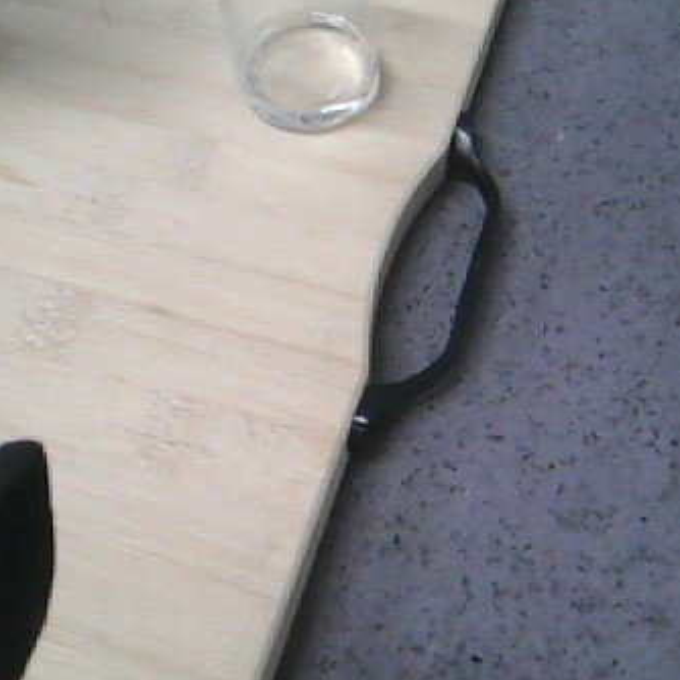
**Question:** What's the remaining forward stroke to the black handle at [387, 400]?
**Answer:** 126 millimetres from the fingertips.

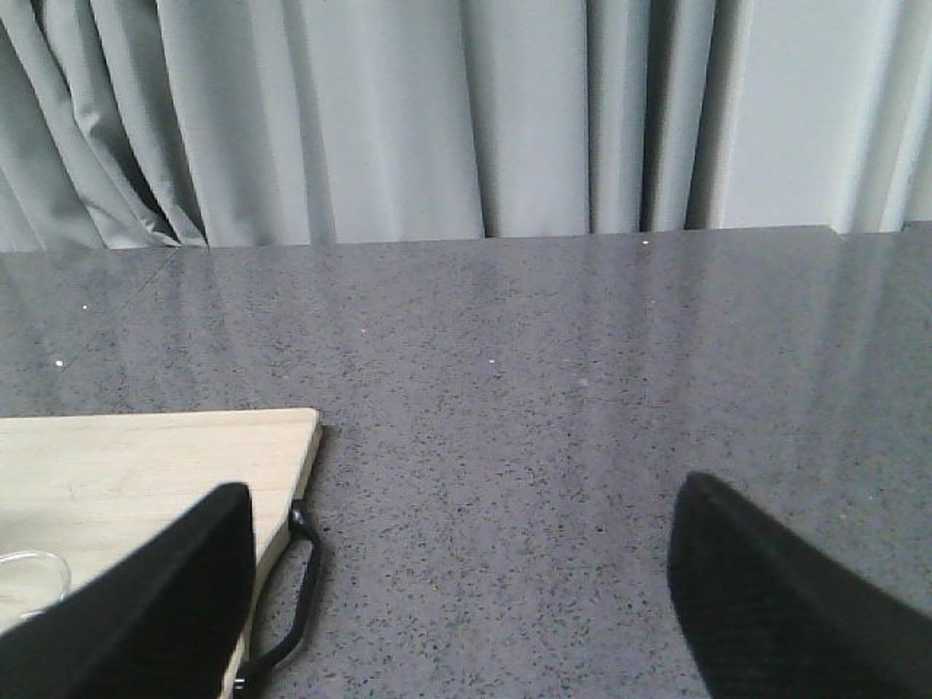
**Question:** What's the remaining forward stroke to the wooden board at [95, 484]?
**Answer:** 257 millimetres from the fingertips.

